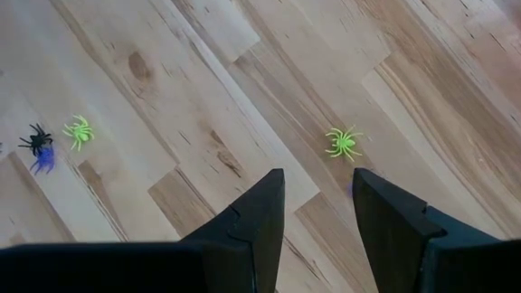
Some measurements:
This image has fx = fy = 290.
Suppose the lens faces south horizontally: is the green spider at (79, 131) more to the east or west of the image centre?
East
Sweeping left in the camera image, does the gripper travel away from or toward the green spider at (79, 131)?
Toward
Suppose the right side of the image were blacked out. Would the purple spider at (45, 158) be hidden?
No
